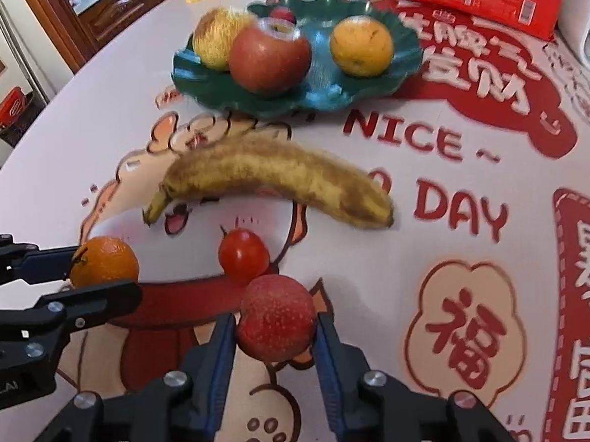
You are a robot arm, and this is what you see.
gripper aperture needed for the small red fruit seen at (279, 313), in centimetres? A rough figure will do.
About 3 centimetres
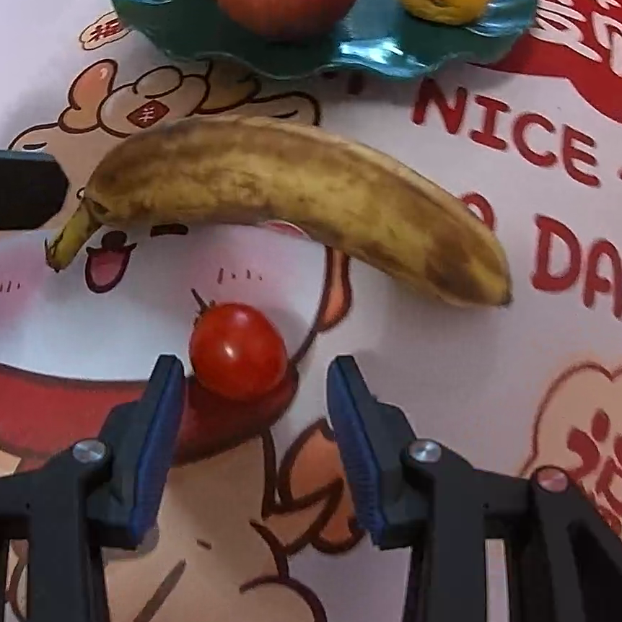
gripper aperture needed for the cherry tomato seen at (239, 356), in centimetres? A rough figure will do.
About 3 centimetres
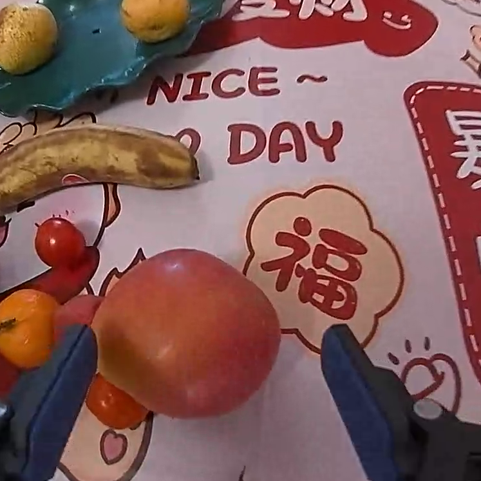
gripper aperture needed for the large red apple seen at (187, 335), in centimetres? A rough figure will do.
About 6 centimetres
